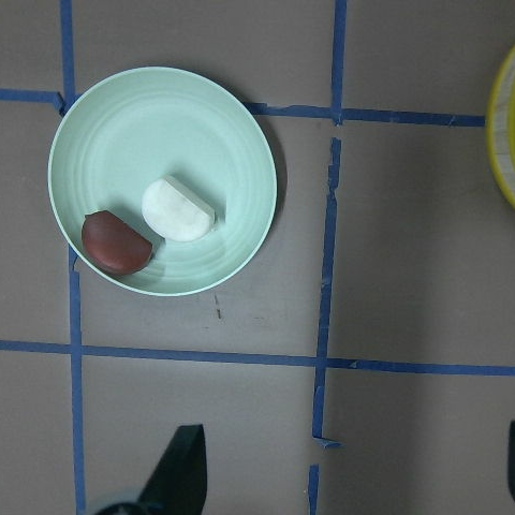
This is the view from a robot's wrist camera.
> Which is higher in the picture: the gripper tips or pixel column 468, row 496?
the gripper tips
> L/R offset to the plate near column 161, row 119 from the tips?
6.0 inches to the left
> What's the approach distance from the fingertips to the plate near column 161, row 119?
12.0 inches
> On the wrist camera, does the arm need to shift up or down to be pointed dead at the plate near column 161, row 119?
up
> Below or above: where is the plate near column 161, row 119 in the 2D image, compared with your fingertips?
above
